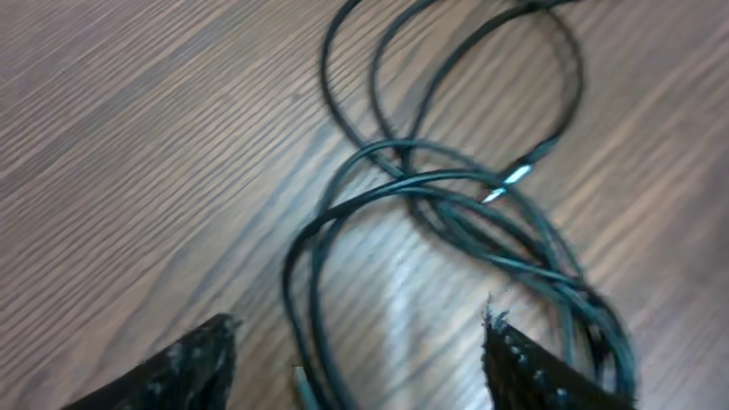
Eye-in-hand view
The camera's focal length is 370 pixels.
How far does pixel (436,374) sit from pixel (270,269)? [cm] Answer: 9.6
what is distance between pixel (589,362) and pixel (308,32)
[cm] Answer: 23.5
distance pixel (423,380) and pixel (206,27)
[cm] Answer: 22.8
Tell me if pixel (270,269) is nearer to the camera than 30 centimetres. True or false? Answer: True
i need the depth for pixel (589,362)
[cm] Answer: 18.3
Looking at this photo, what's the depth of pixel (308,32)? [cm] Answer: 21.9
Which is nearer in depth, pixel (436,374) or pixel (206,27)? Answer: pixel (436,374)
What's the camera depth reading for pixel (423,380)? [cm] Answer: 17.7
